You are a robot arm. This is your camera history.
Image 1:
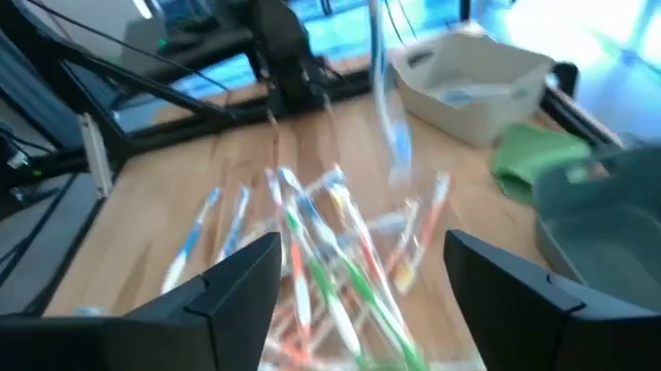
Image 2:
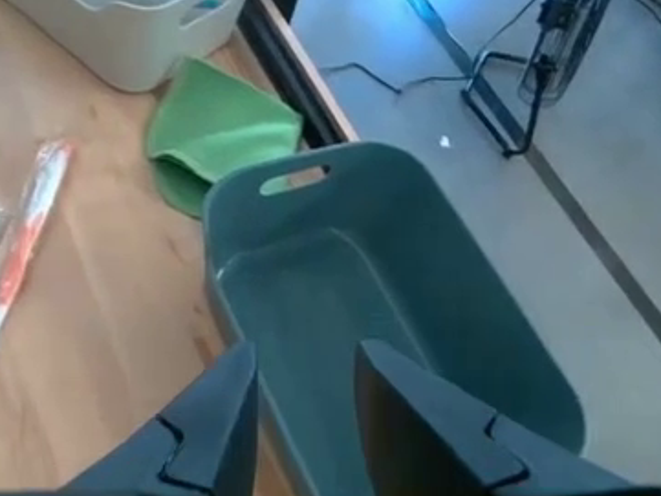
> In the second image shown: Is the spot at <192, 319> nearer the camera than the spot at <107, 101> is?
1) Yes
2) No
1
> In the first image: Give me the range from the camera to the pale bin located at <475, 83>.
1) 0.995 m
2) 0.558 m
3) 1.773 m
2
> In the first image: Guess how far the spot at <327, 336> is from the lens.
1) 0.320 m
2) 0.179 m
1
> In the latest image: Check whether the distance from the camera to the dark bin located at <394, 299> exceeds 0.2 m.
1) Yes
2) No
1
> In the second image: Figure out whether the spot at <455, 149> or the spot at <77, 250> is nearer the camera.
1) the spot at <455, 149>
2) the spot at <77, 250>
2
